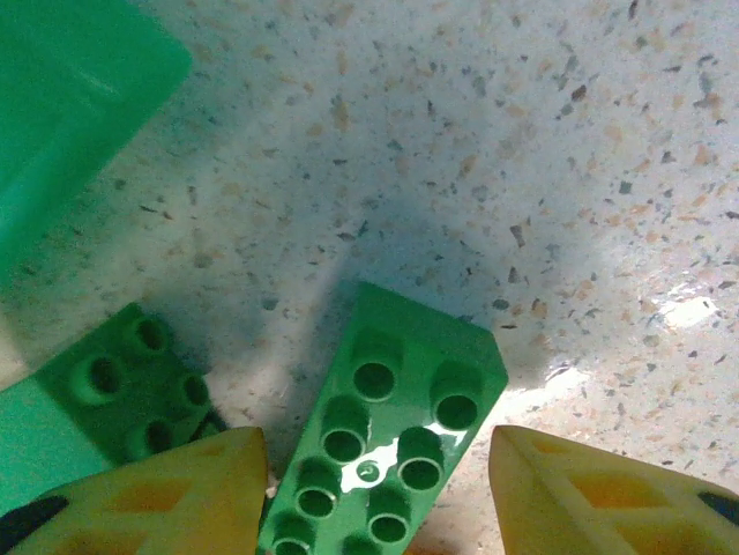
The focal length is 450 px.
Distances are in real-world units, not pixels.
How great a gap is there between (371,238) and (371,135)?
0.068 feet

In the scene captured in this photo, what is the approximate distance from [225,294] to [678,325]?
99 mm

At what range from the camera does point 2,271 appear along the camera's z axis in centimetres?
7.2

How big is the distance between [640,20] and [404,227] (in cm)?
5.5

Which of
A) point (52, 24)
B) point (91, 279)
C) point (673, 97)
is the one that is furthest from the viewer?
point (91, 279)

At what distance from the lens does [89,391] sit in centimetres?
8.0

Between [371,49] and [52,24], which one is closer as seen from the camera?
[52,24]

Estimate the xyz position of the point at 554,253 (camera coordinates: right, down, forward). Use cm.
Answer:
(3.8, -0.6, 9.3)

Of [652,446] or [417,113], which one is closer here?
[417,113]

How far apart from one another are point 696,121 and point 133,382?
4.72 inches

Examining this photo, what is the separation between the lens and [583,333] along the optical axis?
9.9cm

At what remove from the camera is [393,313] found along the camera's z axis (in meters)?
0.089

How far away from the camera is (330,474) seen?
0.093 meters

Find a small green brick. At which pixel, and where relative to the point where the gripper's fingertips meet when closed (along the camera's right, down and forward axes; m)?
(126, 387), offset (-0.050, -0.013, -0.003)

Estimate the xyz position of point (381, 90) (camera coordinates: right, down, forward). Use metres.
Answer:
(0.002, -0.036, 0.084)

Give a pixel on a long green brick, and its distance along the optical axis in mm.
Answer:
(398, 383), 85 mm

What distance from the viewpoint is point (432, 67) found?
8.2 cm

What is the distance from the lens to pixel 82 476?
8.2 centimetres

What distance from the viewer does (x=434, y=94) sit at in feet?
0.275
